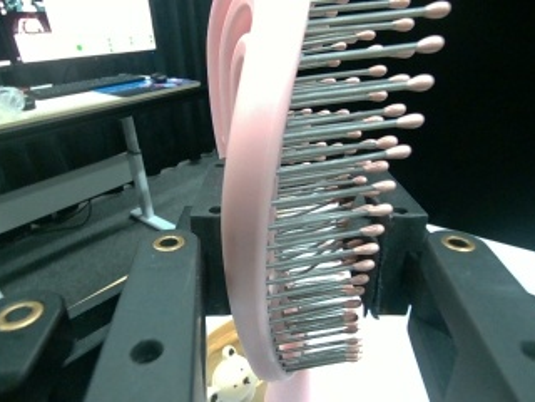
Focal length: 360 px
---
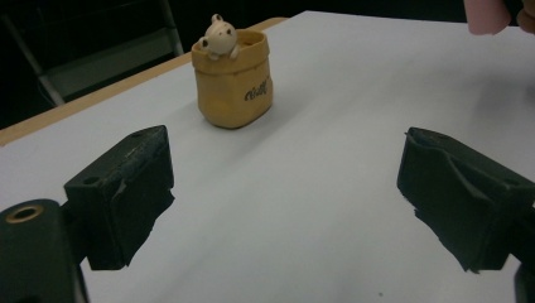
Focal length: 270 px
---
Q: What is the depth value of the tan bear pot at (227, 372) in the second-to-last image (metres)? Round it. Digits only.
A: 0.2
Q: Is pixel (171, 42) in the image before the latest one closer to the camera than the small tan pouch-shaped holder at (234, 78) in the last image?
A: No.
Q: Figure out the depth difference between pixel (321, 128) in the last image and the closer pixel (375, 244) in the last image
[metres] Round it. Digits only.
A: 0.1
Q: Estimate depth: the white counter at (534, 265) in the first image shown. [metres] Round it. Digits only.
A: 0.5
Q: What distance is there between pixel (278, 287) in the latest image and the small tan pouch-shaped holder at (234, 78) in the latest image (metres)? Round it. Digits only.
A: 0.2
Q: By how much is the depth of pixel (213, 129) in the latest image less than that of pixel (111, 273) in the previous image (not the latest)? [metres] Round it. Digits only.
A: 1.3
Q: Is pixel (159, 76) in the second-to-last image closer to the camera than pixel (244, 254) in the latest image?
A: No.
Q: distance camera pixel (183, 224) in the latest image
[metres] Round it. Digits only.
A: 0.2
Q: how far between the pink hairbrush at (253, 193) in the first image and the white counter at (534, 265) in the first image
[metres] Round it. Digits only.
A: 0.5
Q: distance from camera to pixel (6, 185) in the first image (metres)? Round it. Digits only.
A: 1.7
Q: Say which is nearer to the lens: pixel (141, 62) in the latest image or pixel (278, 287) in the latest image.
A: pixel (278, 287) in the latest image
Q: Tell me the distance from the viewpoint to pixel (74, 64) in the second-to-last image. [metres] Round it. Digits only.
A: 1.5
